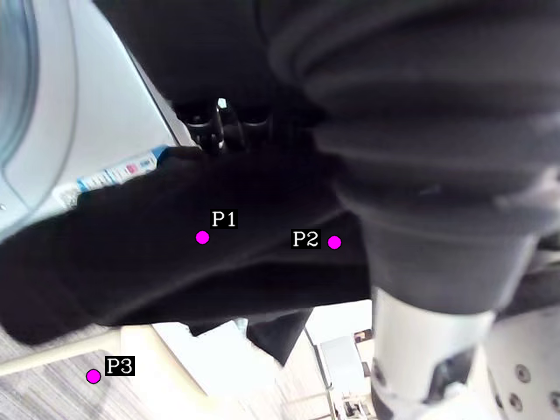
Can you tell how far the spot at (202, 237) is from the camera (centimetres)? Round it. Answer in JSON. {"result_cm": 10}
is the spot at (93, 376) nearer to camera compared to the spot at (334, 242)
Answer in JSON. {"result": false}
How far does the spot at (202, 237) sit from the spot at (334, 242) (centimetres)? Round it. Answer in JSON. {"result_cm": 5}
